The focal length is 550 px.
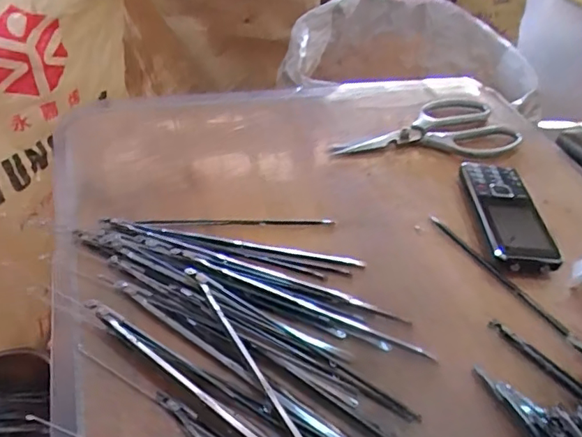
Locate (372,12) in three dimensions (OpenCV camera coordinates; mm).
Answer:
(134, -337, 893)

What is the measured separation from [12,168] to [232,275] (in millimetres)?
475

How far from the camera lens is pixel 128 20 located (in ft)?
2.878

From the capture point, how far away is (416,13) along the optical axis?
36.11 inches

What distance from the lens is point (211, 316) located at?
1.139 feet

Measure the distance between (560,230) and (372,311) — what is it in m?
0.211

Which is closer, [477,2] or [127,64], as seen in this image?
[127,64]

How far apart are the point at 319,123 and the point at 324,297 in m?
0.214

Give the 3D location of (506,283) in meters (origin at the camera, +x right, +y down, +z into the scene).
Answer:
(0.163, 0.049, 0.411)

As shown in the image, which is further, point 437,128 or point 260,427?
point 437,128

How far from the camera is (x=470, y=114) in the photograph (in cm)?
57.3

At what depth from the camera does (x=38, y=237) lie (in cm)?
74.3

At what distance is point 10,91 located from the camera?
26.68 inches

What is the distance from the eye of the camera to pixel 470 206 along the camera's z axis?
46.0 cm

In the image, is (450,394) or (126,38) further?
(126,38)

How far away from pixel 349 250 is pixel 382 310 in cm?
5.9

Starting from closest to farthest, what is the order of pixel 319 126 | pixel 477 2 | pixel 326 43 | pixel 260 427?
pixel 260 427 < pixel 319 126 < pixel 326 43 < pixel 477 2

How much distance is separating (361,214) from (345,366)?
146 millimetres

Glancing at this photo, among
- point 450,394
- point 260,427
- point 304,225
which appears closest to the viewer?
point 260,427

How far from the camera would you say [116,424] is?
298 mm

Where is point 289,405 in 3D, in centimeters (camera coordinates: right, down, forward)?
(-0.1, 10.7, 31.2)

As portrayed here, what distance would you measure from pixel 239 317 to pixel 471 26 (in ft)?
2.299

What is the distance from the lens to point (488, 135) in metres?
0.550
